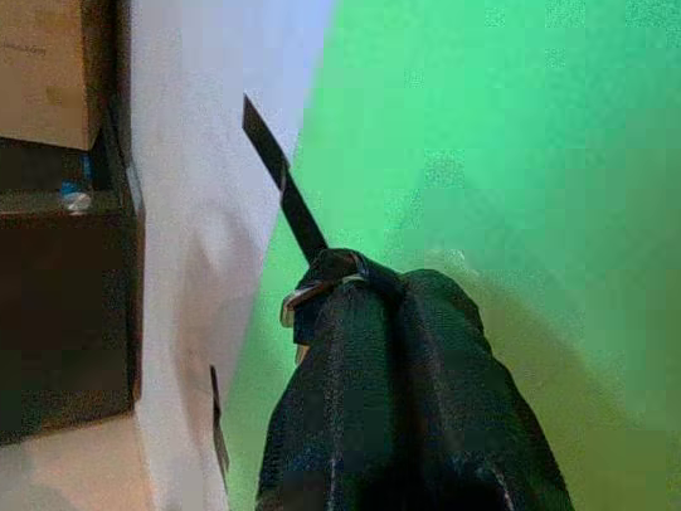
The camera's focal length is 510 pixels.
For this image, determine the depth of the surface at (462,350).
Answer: Around 7.1cm.
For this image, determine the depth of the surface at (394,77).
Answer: Around 13.9cm.
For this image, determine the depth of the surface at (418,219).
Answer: Around 13.5cm.
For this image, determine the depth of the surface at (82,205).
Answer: Around 52.4cm.
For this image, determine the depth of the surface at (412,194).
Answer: Around 13.7cm.
